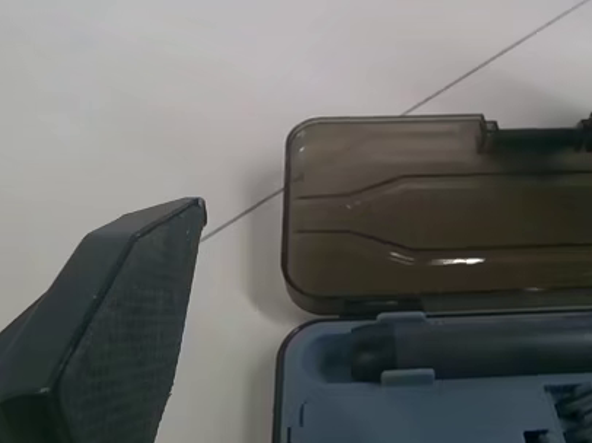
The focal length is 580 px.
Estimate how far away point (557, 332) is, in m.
0.175
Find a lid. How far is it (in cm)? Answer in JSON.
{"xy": [53, 404], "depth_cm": 5.5}
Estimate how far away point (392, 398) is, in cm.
16.3
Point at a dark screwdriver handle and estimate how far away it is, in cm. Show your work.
Position in the image: (569, 343)
Edge pixels: (492, 320), (494, 375)
Apparent size = √((494 - 492)² + (375 - 320)²) = 55 px
True size ≈ 1.6 cm
Depth = focal length × true size / apparent size = 580 × 1.6 / 55 = 16.9 cm
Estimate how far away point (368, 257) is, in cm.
20.7
